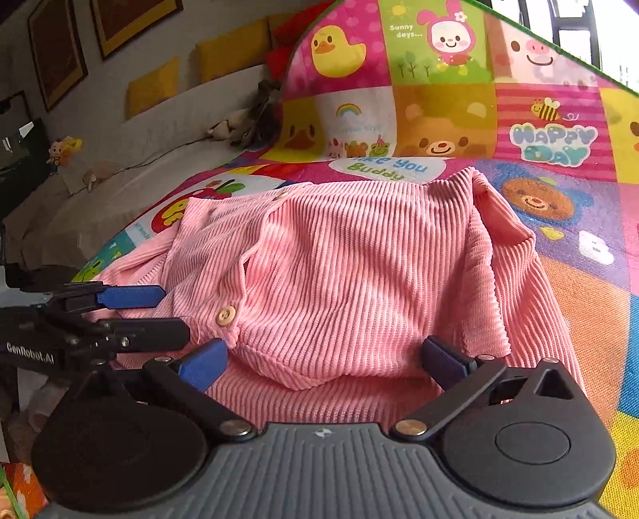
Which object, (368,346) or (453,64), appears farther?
(453,64)

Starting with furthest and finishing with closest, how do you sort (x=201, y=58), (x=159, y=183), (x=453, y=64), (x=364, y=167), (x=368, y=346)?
(x=201, y=58) > (x=159, y=183) > (x=453, y=64) > (x=364, y=167) > (x=368, y=346)

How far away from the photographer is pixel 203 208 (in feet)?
0.982

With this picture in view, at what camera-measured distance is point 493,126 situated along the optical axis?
0.387 meters

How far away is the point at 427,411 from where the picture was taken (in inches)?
2.41

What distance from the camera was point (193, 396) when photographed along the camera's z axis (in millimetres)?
69

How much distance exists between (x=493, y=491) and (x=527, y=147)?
1.537 ft

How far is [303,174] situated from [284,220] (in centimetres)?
19.3

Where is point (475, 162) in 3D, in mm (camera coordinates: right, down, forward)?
(187, -133, 316)

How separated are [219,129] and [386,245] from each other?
1106 millimetres

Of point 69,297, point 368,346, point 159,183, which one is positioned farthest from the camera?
point 159,183

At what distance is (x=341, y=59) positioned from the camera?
18.74 inches

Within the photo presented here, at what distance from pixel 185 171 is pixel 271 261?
84.2 cm

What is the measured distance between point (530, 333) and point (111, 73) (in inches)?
88.42

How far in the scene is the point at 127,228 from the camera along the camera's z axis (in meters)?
0.396

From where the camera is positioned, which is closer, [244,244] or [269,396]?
[269,396]

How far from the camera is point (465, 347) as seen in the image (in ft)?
0.447

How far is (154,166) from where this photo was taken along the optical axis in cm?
105.8

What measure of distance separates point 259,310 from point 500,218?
0.168 metres

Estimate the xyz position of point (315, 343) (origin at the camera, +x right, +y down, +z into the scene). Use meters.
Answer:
(-0.004, 0.037, 0.149)

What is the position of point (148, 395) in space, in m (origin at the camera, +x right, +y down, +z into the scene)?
(-0.056, 0.040, 0.077)

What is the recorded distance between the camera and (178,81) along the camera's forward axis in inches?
48.90

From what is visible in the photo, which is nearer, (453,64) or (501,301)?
(501,301)
